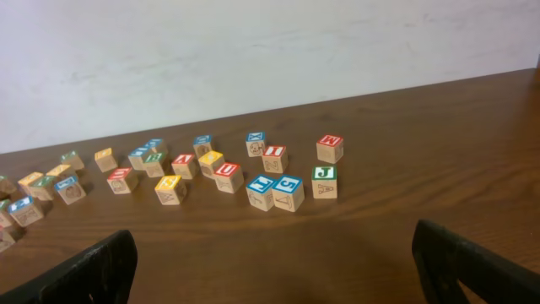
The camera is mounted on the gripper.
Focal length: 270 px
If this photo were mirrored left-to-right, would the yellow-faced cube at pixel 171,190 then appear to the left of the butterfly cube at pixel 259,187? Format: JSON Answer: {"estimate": "no"}
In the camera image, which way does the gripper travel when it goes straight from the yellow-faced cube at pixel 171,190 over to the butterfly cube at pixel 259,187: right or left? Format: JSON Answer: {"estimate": "right"}
